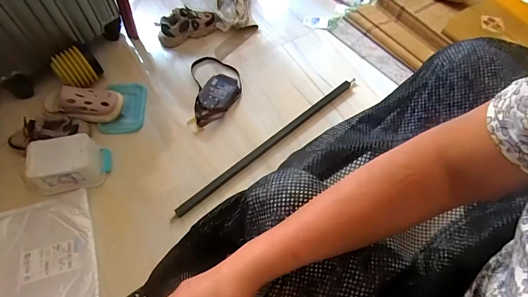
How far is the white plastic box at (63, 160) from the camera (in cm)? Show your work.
Endpoints: (24, 172), (111, 157)
Actual size ≈ 23.2 cm
Apparent size = √((111 − 24)² + (172 − 157)²) = 88 px
Focal length ≈ 340 px
Depth = focal length × actual size / apparent size = 340 × 23.2 / 88 = 89.6 cm
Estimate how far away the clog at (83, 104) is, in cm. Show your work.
Endpoints: (44, 100), (122, 108)
Actual size ≈ 22.8 cm
Apparent size = √((122 − 44)² + (108 − 100)²) = 78 px
Depth = focal length × actual size / apparent size = 340 × 22.8 / 78 = 99.4 cm
